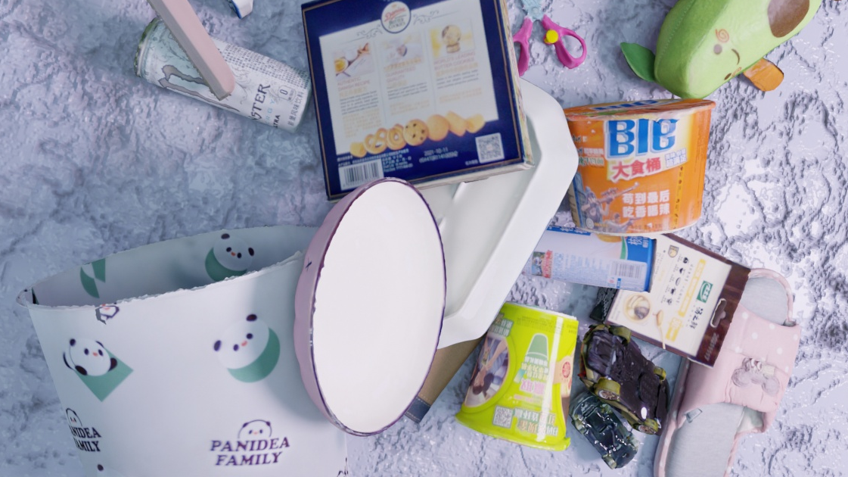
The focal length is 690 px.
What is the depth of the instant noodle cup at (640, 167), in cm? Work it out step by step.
Endpoints: (564, 114), (711, 114)
Real size ≈ 14.0 cm
Size in pixels = 711 - 564 = 147 px
Distance = focal length · real size / size in pixels = 690 · 14.0 / 147 = 65.7 cm
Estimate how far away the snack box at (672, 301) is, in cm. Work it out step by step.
Endpoints: (598, 291), (722, 344)
Real size ≈ 14.0 cm
Size in pixels = √((722 - 598)² + (344 - 291)²) = 135 px
Distance = focal length · real size / size in pixels = 690 · 14.0 / 135 = 71.6 cm
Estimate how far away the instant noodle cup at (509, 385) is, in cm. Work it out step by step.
Endpoints: (542, 309), (509, 440)
Real size ≈ 13.1 cm
Size in pixels = √((542 - 509)² + (440 - 309)²) = 135 px
Distance = focal length · real size / size in pixels = 690 · 13.1 / 135 = 67.0 cm
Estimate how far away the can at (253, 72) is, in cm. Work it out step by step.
Endpoints: (138, 44), (307, 103)
Real size ≈ 16.0 cm
Size in pixels = √((307 - 138)² + (103 - 44)²) = 179 px
Distance = focal length · real size / size in pixels = 690 · 16.0 / 179 = 61.7 cm
